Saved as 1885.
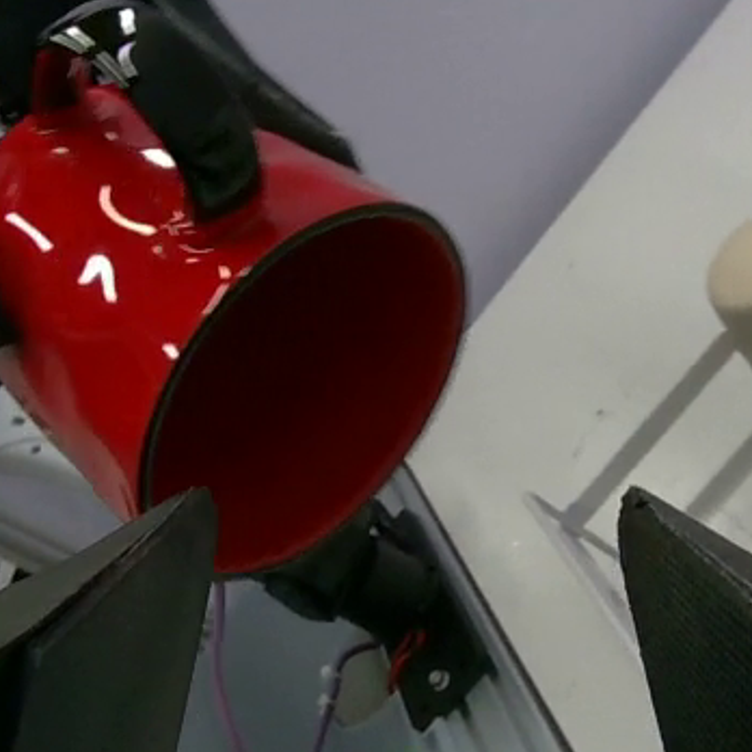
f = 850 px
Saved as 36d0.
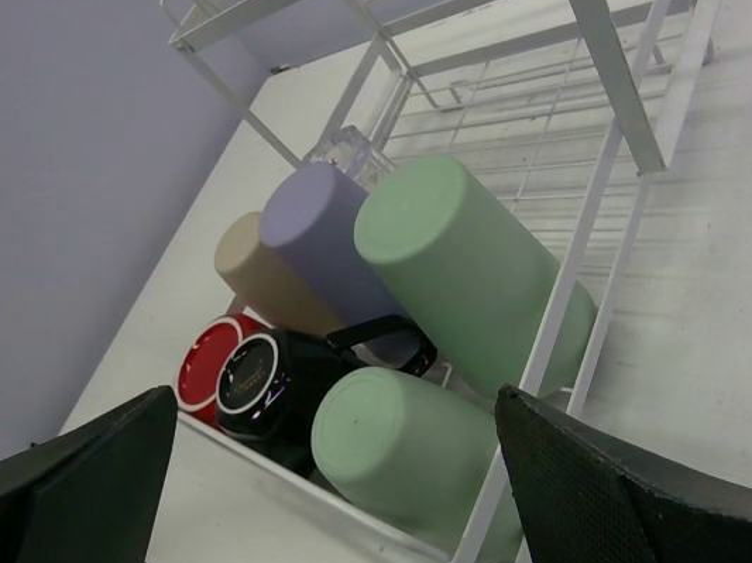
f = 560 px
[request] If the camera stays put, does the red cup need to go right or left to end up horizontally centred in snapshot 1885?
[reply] right
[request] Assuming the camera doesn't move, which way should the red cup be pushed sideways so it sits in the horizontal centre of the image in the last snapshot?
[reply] right
